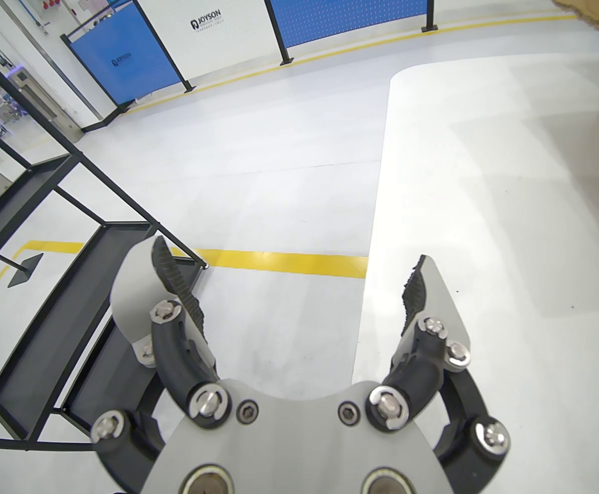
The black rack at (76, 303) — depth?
2.6 ft

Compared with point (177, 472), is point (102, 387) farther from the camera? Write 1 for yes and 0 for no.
1

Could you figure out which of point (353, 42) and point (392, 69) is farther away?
point (353, 42)

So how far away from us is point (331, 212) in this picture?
3.8 ft

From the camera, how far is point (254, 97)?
7.3 ft

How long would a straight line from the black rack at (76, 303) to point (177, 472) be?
3.5 ft

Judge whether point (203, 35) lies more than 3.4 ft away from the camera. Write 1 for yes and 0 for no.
1

